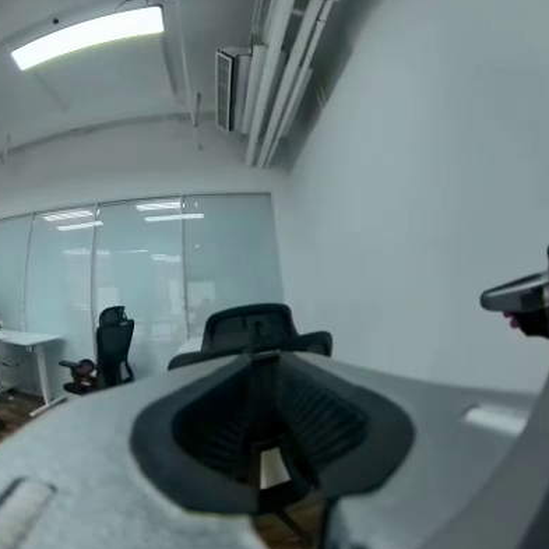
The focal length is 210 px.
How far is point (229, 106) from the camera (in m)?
1.683
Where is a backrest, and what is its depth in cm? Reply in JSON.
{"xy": [238, 327], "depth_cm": 62.0}
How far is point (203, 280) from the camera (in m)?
2.157
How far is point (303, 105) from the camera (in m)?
1.918
